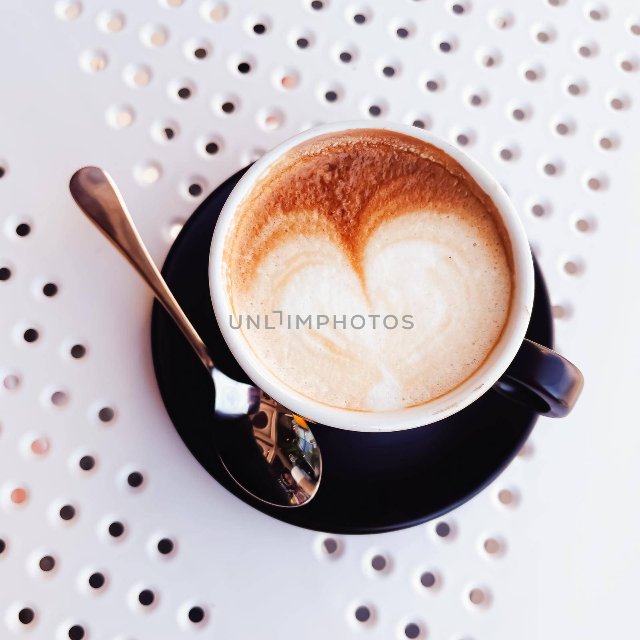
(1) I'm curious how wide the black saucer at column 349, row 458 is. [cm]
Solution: 13.4
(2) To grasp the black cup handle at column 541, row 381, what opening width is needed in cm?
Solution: 2.5
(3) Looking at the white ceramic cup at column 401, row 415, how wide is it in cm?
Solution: 10.3
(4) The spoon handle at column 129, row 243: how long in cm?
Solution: 8.4
